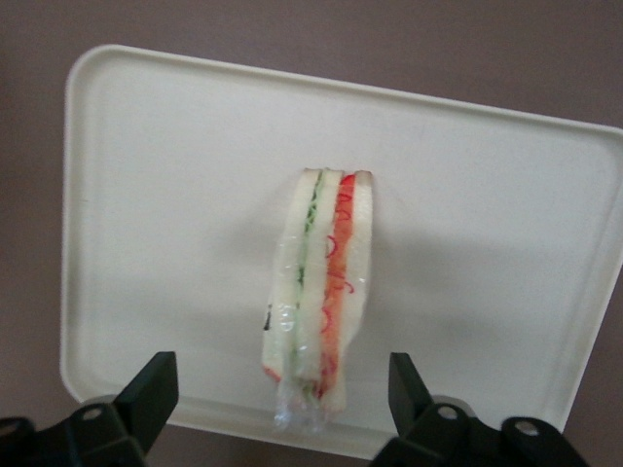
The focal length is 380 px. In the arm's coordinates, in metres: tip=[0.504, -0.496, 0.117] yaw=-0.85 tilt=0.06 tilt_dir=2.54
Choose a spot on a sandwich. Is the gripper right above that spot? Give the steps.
Sandwich: at (321, 292)
Going straight down, the gripper lands at: (295, 321)
Error right in the image ~ 0.014 m
Error up in the image ~ 0.016 m
Image right, in the arm's axes = (cos(yaw), sin(yaw)) = (cos(-0.85), sin(-0.85)) = (0.660, -0.751)
Image up, in the arm's axes = (-sin(yaw), cos(yaw)) = (0.751, 0.660)
Move = error right * image right + error up * image up = 0.014 * (0.660, -0.751) + 0.016 * (0.751, 0.660) = (0.021, 0.000) m
Goal = tip + move = (0.504, -0.496) + (0.021, 0.000) = (0.525, -0.496) m
Distance to move = sqrt(0.021**2 + 0.000**2) = 0.021 m
Lined up (within 0.02 m)? 0.021 >= 0.02, so no
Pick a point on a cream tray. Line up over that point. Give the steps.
Cream tray: at (176, 195)
Going straight down, the gripper lands at: (295, 321)
Error right in the image ~ -0.089 m
Error up in the image ~ 0.064 m
Image right, in the arm's axes = (cos(yaw), sin(yaw)) = (cos(-0.85), sin(-0.85)) = (0.660, -0.751)
Image up, in the arm's axes = (-sin(yaw), cos(yaw)) = (0.751, 0.660)
Move = error right * image right + error up * image up = -0.089 * (0.660, -0.751) + 0.064 * (0.751, 0.660) = (-0.011, 0.109) m
Goal = tip + move = (0.504, -0.496) + (-0.011, 0.109) = (0.493, -0.387) m
Distance to move = sqrt((-0.011)**2 + 0.109**2) = 0.110 m
Lined up before moving (within 0.02 m)? 0.110 >= 0.02, so no
